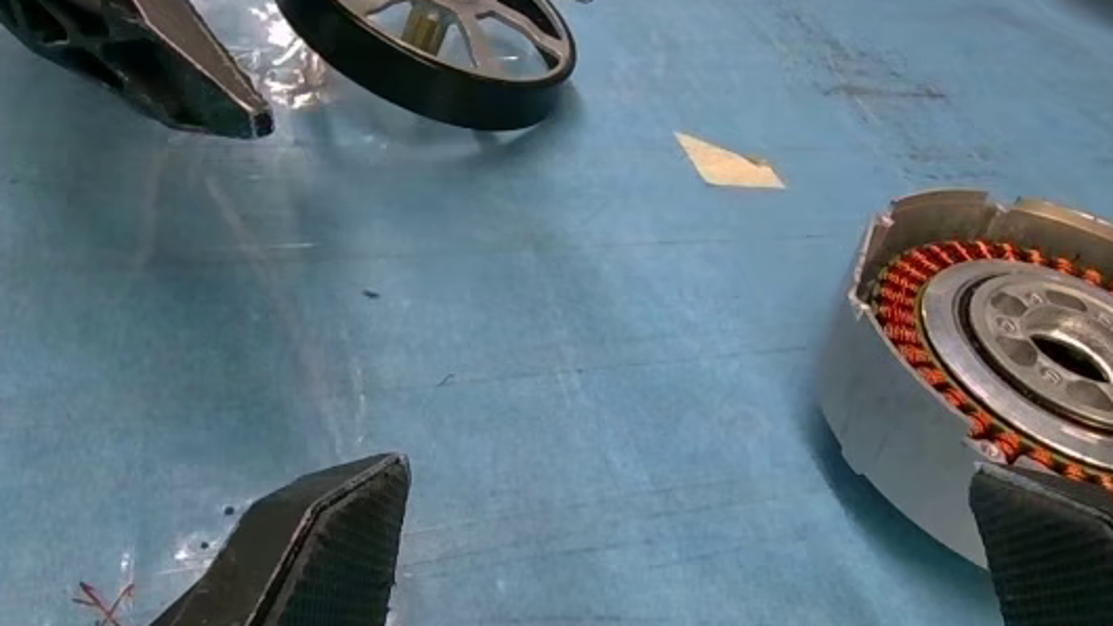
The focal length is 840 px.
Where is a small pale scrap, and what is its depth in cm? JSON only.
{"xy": [727, 162], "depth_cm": 27.0}
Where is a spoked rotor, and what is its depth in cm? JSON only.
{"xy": [423, 34], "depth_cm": 23.0}
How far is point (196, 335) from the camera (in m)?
0.17
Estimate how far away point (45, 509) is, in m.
0.14
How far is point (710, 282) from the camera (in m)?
0.22
